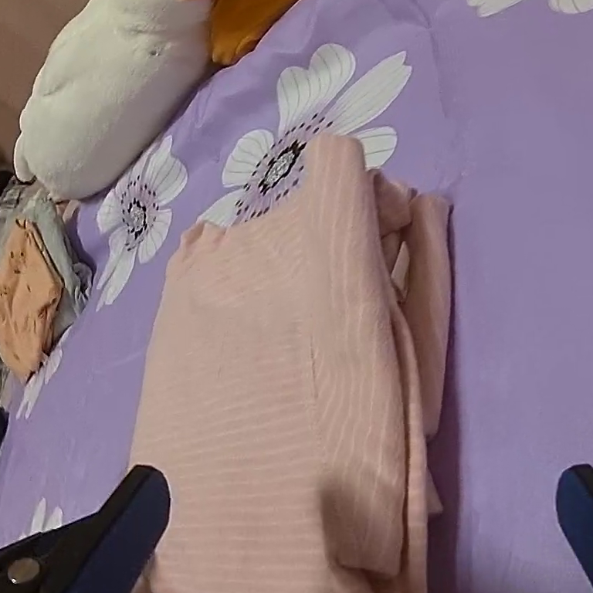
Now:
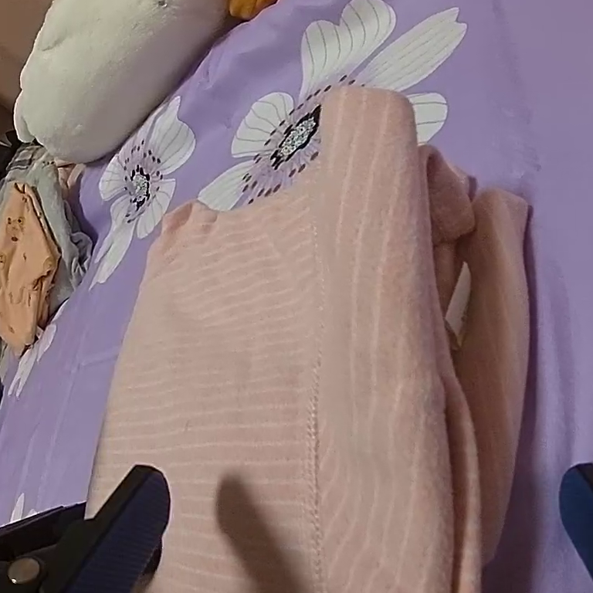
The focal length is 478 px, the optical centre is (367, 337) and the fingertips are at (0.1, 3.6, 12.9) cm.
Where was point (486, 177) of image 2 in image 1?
[424, 188]
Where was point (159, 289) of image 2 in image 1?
[184, 285]
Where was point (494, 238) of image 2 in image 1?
[424, 228]
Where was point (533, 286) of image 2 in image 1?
[453, 261]
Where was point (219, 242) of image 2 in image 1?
[232, 245]
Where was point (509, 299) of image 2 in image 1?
[435, 270]
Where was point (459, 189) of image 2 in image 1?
[399, 196]
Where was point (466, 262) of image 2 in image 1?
[406, 243]
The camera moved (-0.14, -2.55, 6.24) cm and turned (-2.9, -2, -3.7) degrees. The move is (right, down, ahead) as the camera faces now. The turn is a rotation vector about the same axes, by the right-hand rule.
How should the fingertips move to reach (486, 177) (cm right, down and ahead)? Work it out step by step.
Match in image 1: (424, 188)
Lens distortion: too large to triangulate
Estimated depth ≈ 16.4 cm
Right of the camera ≈ 4.3 cm
Down from the camera ≈ -5.8 cm
Offset = (right, down, depth) - fingertips = (4.3, -5.8, 16.4) - (0.1, 3.6, 12.9) = (4.2, -9.4, 3.5) cm
Between the fingers? no
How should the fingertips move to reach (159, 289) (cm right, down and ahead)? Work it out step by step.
Match in image 1: (184, 285)
Lens distortion: significant, but it mostly cancels in the depth
With the camera's turn undone = (184, 285) rotated by (2.9, 2, 3.7) degrees = (206, 250)
Shift in x = 206 - 159 = 47 px
Pixels from centre = 206 - 367 = -161 px
Depth = (focal length * move right - pixels from centre * move ahead) / shift = (478 * (-0.14) - (-161) * 6.24) / 47 = (-66.92 - (-1004.64)) / 47 = 937.72 / 47 = 20.0 cm
Right of the camera ≈ -9.3 cm
Down from the camera ≈ -2.1 cm
Offset = (right, down, depth) - fingertips = (-9.3, -2.1, 20.0) - (0.1, 3.6, 12.9) = (-9.4, -5.7, 7.1) cm
Between the fingers? no
